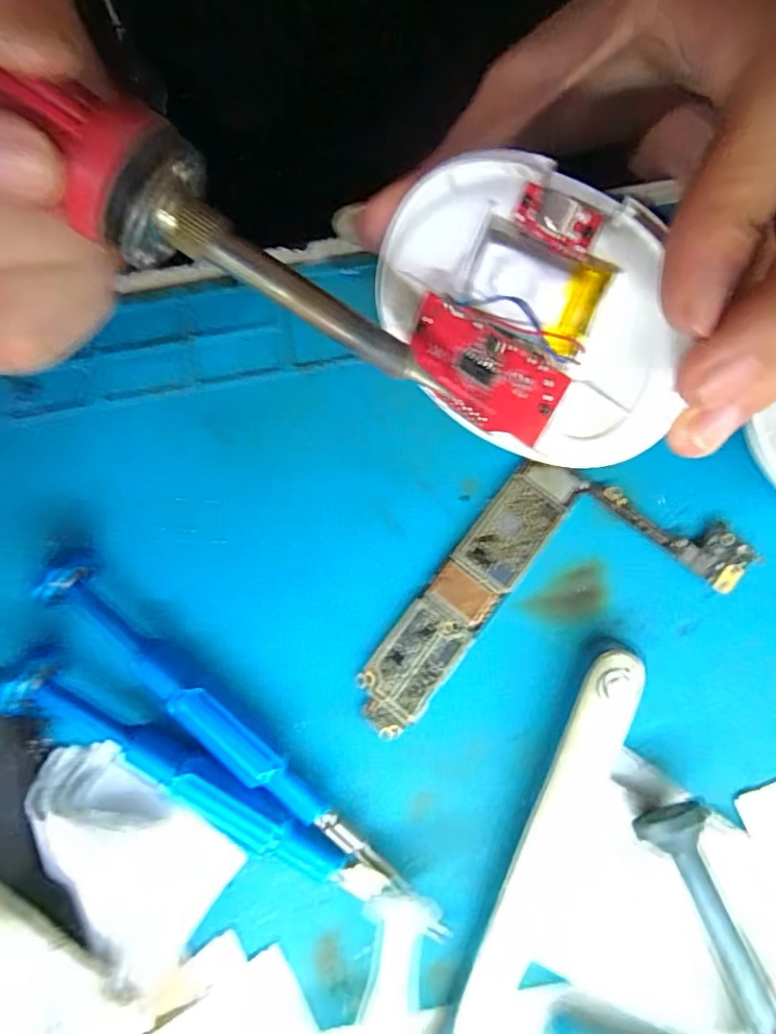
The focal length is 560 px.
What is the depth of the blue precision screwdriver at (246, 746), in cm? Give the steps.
Edges: (48, 562), (411, 898)
True size across the line of sight: about 12.3 cm
Size in the image = sqrt((411 - 48)^2 + (898 - 562)^2) = 495 px
Depth = focal length * true size / size in the image = 560 * 12.3 / 495 = 13.9 cm
